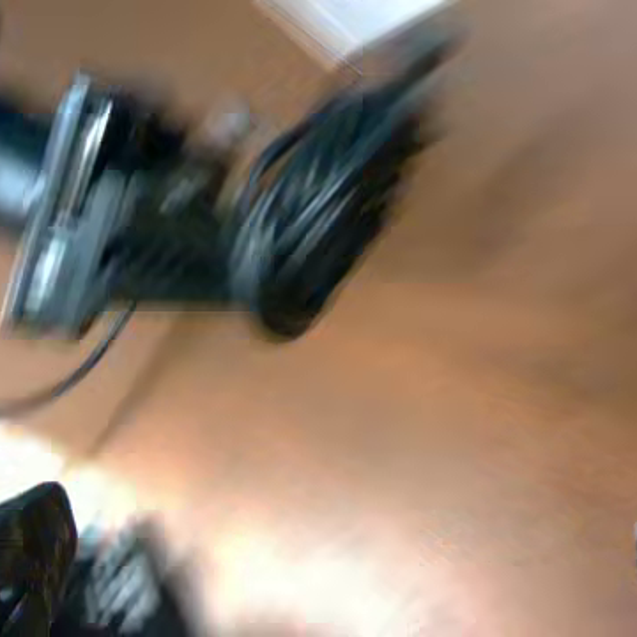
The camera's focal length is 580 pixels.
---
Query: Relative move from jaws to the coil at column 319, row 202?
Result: Go 1.3 centimetres to the left, 2.6 centimetres up and 11.7 centimetres forward.
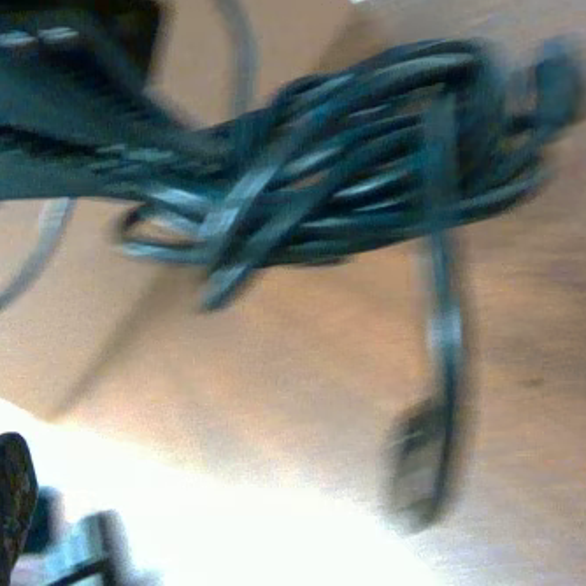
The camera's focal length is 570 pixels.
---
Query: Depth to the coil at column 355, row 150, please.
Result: Estimated at 14.6 centimetres.
